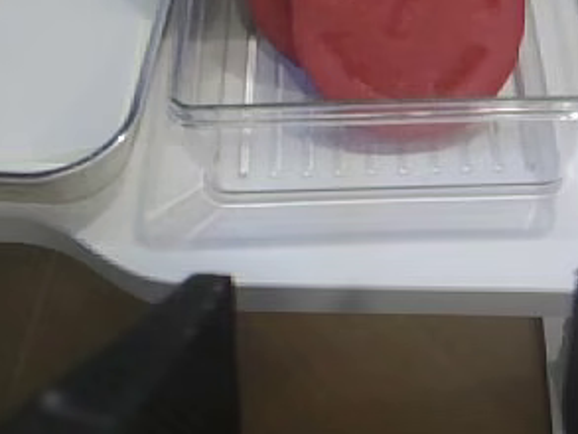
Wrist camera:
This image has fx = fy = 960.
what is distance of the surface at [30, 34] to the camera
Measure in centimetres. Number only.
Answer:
36.6
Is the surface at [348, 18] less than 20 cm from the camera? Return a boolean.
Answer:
false
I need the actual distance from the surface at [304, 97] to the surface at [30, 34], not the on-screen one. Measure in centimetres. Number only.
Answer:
10.8
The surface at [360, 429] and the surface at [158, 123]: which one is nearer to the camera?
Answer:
surface at [158, 123]
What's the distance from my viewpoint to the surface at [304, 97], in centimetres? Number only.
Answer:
33.4
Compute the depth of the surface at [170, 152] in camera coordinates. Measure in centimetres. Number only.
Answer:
33.1
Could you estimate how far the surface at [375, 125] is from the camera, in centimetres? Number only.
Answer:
30.1
